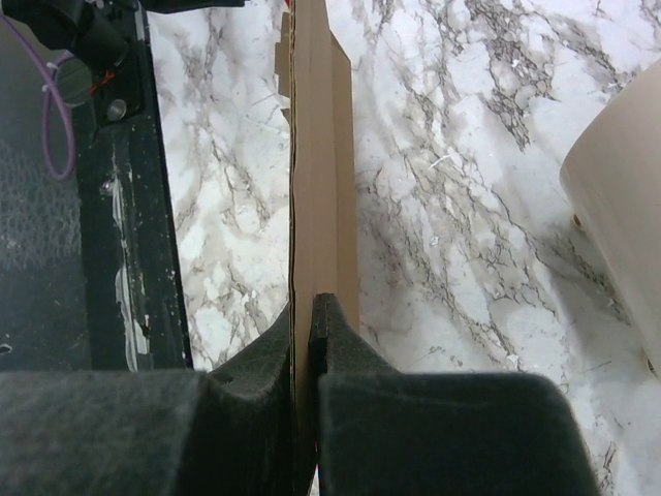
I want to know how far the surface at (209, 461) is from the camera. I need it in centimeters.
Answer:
3.3 cm
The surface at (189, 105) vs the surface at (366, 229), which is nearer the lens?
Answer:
the surface at (366, 229)
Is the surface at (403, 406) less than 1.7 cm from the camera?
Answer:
no
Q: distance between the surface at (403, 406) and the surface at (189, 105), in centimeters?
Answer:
53.2 cm
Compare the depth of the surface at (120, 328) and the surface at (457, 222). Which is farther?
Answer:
the surface at (120, 328)
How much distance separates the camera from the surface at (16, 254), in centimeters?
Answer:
53.0 cm
